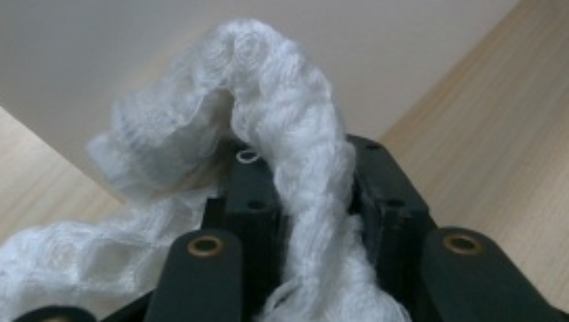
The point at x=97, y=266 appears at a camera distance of 8.9 cm.
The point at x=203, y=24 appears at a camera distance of 9.1 cm.
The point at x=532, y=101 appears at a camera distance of 20.1 cm.
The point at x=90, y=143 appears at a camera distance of 9.2 cm.
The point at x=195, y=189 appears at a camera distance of 10.7 cm.
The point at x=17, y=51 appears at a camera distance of 7.3 cm.
